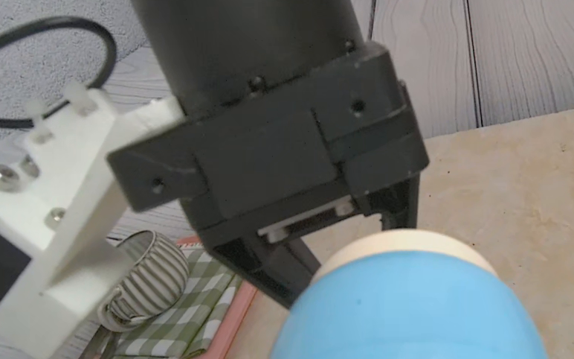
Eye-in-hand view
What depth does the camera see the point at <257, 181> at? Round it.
I'd estimate 11 cm.

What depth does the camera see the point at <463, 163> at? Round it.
I'd estimate 61 cm.

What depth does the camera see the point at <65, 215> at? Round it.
I'd estimate 16 cm.

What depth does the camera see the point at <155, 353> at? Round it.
I'd estimate 58 cm.

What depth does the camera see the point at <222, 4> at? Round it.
I'd estimate 12 cm.

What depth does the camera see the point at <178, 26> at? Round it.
I'd estimate 13 cm.

